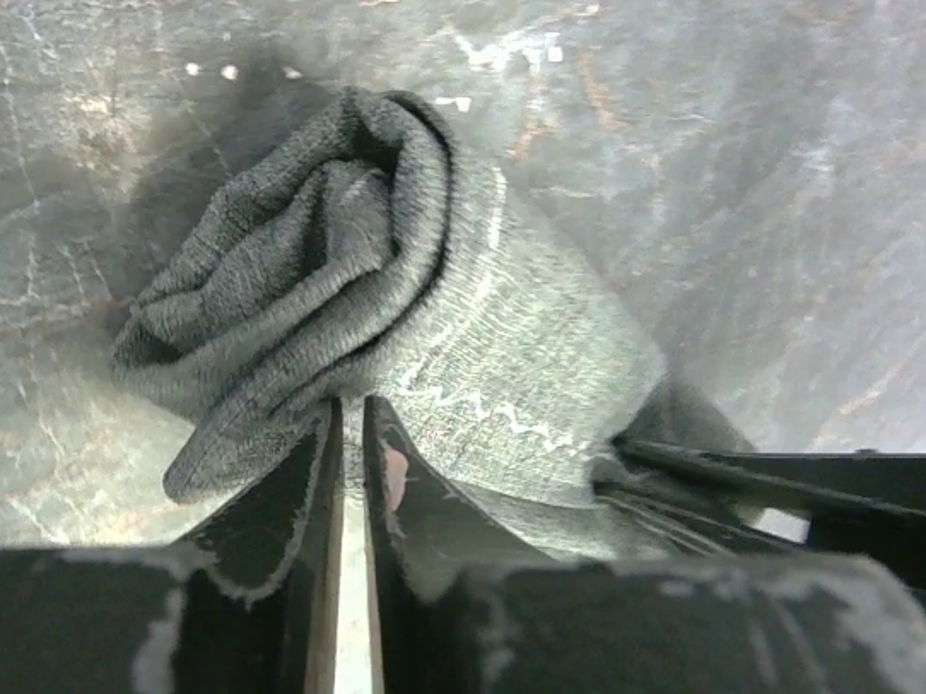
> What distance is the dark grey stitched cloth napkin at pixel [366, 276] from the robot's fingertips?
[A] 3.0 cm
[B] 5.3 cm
A
